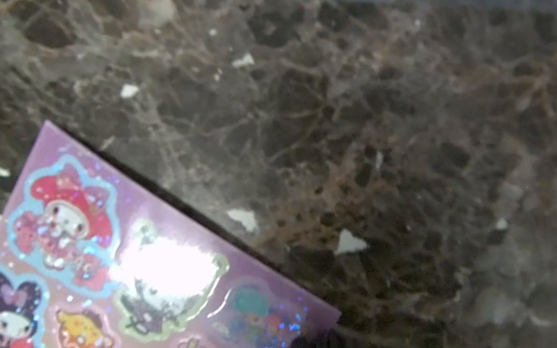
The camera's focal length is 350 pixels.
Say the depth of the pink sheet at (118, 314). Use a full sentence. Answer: From the viewpoint of this photo, the pink sheet at (118, 314) is 4.1 inches away.
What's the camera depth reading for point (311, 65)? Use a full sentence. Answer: Point (311, 65) lies at roughly 3.3 inches from the camera.
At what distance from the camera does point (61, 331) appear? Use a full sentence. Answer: As far as I can tell, point (61, 331) is 4.2 inches from the camera.
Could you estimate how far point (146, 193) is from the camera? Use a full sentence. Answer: The distance from the camera to point (146, 193) comes out to 3.8 inches.
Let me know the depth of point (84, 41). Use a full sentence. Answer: As far as I can tell, point (84, 41) is 3.5 inches from the camera.
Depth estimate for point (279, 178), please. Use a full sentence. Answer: Point (279, 178) appears at a camera distance of 3.6 inches.
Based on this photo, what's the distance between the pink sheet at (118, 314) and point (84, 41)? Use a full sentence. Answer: Measured in 3D, the distance from the pink sheet at (118, 314) to point (84, 41) is 2.6 inches.
